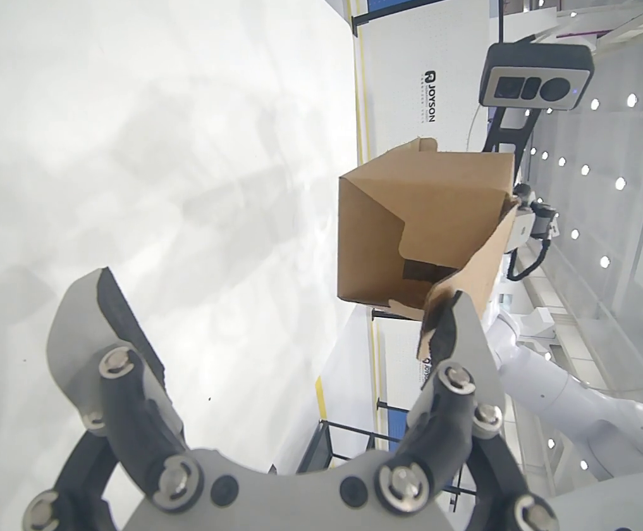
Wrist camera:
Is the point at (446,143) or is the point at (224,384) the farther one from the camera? the point at (446,143)
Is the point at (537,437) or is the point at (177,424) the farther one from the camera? the point at (537,437)
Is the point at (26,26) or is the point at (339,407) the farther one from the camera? the point at (339,407)
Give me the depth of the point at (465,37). 2.4 meters or so.
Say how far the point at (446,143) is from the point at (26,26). It's about 3.0 meters.
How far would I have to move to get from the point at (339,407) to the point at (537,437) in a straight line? About 3.6 meters, straight-line.
